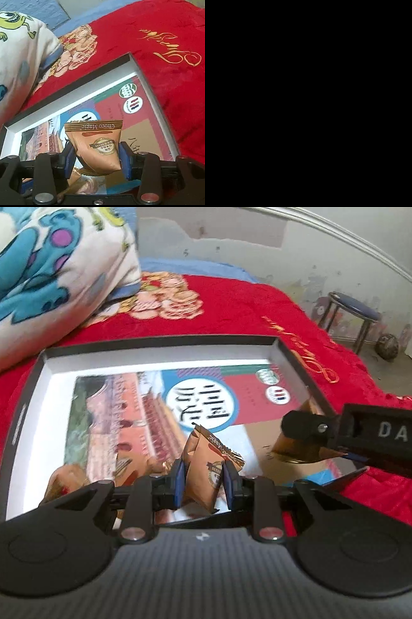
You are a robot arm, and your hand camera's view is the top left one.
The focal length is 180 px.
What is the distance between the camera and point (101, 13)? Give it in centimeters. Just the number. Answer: 69.8
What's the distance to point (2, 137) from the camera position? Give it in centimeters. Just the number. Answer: 35.2
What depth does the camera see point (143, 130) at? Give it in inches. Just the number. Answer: 8.7
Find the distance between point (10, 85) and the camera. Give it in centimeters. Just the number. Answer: 40.3
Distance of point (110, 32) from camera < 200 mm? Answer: No
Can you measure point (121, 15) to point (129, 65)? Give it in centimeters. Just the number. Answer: 32.9
